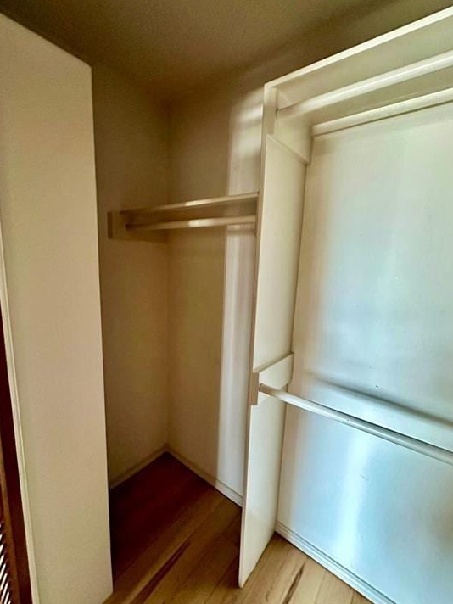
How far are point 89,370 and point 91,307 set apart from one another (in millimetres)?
254

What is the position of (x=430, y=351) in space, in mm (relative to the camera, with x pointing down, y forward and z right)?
(201, 1088, 828)

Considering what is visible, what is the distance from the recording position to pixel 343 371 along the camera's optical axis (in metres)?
1.32

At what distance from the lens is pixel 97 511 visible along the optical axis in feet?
4.04

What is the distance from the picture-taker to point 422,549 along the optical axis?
1.18 meters

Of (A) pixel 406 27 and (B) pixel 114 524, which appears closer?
(A) pixel 406 27

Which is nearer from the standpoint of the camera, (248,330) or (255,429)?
(255,429)

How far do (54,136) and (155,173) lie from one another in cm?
105

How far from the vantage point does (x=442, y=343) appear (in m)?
1.06

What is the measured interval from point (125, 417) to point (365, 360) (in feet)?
5.37

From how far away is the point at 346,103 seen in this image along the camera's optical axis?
1084mm

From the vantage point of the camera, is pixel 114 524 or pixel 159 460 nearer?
pixel 114 524

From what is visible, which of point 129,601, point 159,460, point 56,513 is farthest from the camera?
point 159,460

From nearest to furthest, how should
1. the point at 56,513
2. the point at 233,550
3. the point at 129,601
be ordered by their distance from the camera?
the point at 56,513, the point at 129,601, the point at 233,550

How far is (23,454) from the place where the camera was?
0.95m

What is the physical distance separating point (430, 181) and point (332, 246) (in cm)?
43

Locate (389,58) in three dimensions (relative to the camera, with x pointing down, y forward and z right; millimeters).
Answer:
(-833, 928, 560)

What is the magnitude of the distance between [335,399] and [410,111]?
50.0 inches

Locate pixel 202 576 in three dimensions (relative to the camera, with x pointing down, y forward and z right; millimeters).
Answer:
(1441, 1435, -124)

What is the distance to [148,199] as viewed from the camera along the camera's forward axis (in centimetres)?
192

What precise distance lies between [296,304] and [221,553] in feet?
4.83

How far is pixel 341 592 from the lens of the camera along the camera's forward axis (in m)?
1.37

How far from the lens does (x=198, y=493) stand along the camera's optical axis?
6.39ft
